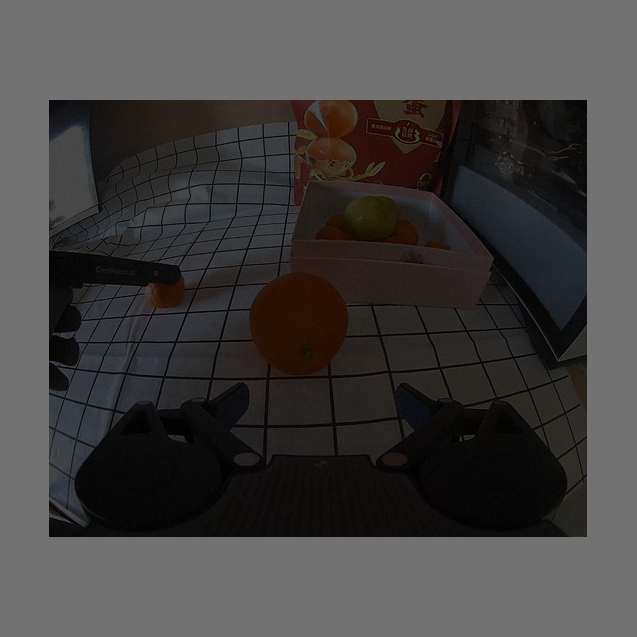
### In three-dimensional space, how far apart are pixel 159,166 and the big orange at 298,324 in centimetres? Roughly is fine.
about 52 cm

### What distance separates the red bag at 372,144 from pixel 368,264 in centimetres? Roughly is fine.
about 23 cm

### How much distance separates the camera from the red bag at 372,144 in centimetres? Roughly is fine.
about 29 cm

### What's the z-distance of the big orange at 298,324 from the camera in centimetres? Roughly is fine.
about 13 cm

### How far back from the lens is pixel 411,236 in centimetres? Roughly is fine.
about 28 cm

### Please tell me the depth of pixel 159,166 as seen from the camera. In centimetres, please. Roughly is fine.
about 36 cm

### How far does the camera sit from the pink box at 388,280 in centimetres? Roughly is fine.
about 22 cm

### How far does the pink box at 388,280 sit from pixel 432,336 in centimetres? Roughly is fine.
about 7 cm

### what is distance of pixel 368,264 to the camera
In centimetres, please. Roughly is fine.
about 21 cm

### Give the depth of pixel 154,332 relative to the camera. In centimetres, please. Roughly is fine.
about 22 cm

